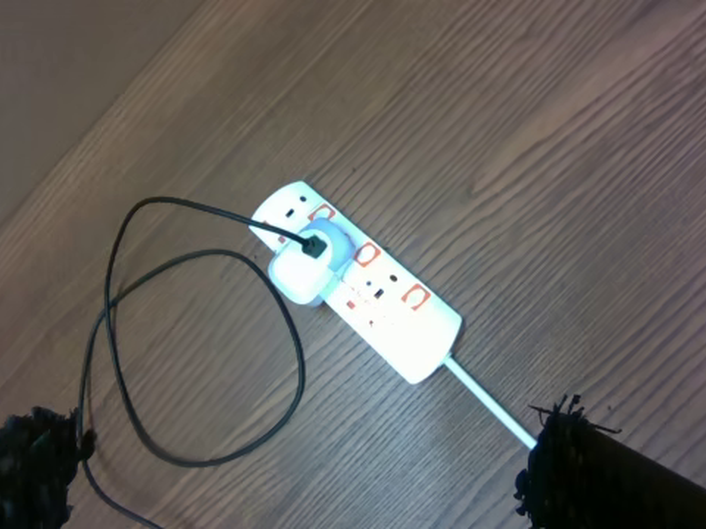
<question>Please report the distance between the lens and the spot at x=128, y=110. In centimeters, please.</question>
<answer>52.3 cm</answer>
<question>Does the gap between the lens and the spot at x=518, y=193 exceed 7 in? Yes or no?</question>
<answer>yes</answer>
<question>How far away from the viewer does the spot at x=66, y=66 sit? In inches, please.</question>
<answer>18.4 in</answer>
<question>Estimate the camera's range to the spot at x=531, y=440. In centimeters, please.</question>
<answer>36.9 cm</answer>
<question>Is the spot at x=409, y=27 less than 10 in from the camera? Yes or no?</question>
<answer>no</answer>
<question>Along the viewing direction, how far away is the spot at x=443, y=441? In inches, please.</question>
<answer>15.1 in</answer>
